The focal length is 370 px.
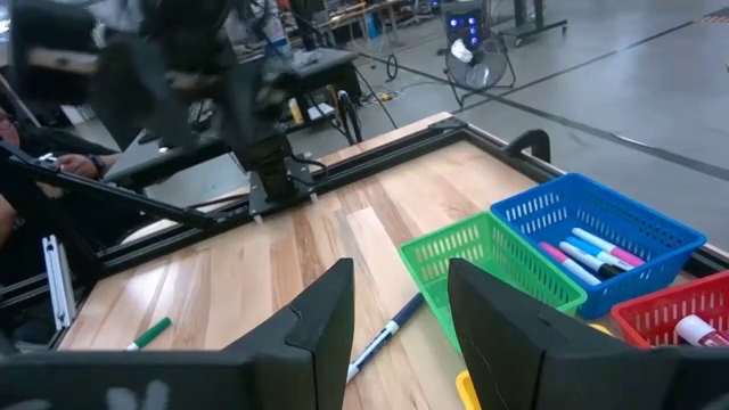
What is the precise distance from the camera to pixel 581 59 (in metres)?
3.254

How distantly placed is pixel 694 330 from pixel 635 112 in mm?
2619

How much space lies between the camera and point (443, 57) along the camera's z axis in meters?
4.263

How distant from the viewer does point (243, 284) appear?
1.707ft

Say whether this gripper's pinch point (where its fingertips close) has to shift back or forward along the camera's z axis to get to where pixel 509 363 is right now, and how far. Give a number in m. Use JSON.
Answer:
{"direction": "back", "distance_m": 0.040}

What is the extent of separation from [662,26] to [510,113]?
196.2cm

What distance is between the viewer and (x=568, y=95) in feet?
9.190

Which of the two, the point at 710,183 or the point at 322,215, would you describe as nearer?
the point at 322,215

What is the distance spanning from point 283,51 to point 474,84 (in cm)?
226.3

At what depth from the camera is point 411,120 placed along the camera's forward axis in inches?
123.65

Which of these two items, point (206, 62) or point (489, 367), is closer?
point (489, 367)

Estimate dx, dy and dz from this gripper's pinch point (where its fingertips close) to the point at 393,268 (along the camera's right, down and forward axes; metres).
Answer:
(0.024, 0.058, 0.352)

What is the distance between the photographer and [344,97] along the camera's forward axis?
140.9cm

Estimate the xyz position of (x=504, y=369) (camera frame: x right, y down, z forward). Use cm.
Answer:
(2.7, 3.2, 7.2)

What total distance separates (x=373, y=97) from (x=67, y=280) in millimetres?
3373

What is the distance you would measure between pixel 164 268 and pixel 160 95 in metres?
0.478

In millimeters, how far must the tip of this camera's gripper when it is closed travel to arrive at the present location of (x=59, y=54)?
242

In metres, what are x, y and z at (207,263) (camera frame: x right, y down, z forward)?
(-0.255, 0.092, 0.595)

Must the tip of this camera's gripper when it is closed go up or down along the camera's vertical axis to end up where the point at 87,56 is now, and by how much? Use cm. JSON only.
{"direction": "up", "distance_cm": 11.0}

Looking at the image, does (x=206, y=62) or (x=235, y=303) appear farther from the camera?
(x=235, y=303)

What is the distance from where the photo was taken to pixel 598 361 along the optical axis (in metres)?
0.046

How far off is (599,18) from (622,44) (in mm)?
1147

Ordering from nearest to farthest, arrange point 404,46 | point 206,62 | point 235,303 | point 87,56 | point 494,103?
point 87,56 < point 206,62 < point 235,303 < point 494,103 < point 404,46

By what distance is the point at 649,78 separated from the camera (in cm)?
267.1

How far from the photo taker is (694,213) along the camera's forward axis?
150.9 centimetres

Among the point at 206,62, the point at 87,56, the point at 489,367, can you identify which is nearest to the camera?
the point at 489,367

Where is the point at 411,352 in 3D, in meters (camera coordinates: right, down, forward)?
(0.044, 0.139, 0.352)
